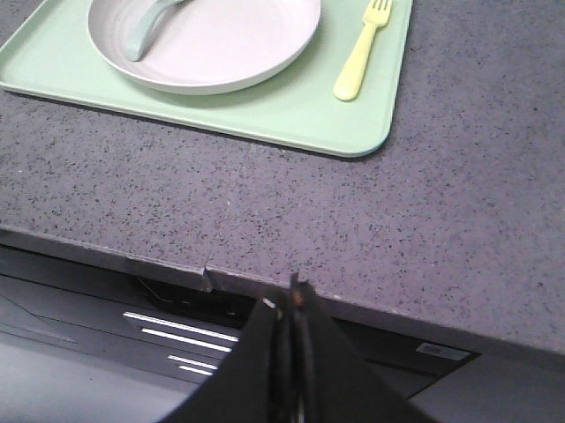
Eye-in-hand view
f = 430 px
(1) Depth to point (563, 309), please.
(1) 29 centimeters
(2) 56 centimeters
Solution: (1) 29 centimeters
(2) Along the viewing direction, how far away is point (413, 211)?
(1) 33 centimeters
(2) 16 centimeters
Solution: (1) 33 centimeters
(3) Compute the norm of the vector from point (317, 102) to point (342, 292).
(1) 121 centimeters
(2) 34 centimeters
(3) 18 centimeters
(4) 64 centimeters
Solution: (3) 18 centimeters
